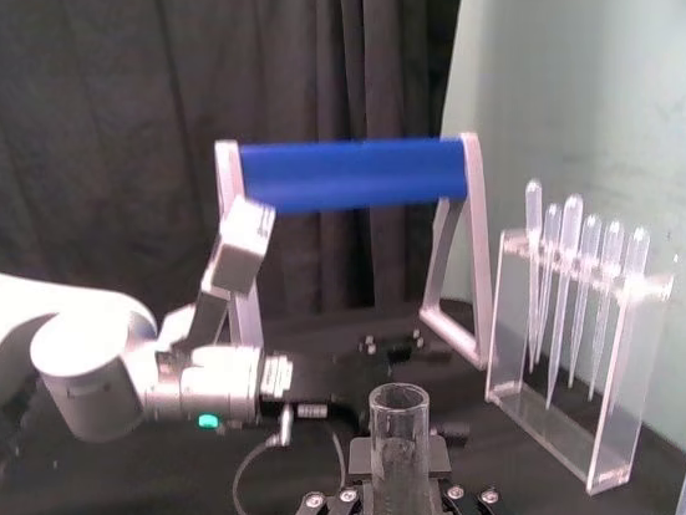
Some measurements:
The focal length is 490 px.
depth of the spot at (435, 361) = 0.41 m
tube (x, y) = (400, 453)
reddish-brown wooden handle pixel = No reddish-brown wooden handle in this image
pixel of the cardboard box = Not visible
